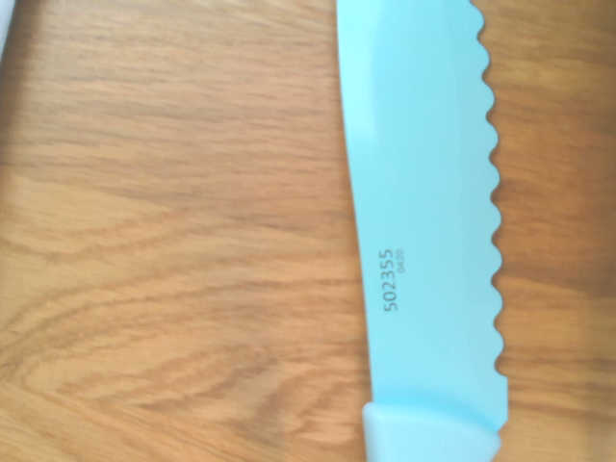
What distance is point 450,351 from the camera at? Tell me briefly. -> 5.8 in, roughly.
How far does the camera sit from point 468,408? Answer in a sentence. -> It's 5.8 in away.
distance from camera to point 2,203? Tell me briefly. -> Maybe 5.8 in.
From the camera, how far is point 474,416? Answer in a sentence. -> It's about 5.7 in away.
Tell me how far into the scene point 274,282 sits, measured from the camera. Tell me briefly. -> 5.9 in from the camera.
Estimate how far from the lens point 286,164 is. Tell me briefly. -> 5.9 in or so.
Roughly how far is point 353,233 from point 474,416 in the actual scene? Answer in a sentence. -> It comes to 2.1 in.
